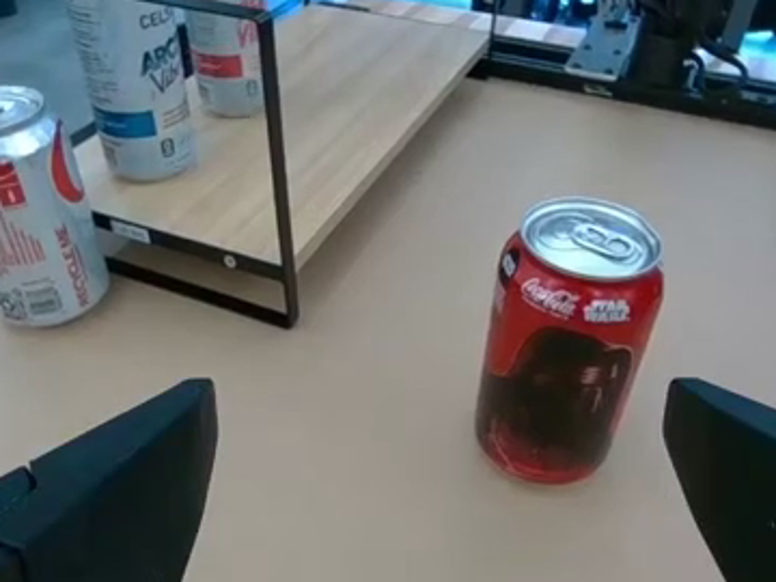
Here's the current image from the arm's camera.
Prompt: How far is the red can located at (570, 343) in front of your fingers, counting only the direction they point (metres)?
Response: 0.153 m

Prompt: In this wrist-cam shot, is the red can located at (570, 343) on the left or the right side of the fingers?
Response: right

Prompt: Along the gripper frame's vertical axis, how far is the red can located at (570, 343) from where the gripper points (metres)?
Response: down: 0.057 m

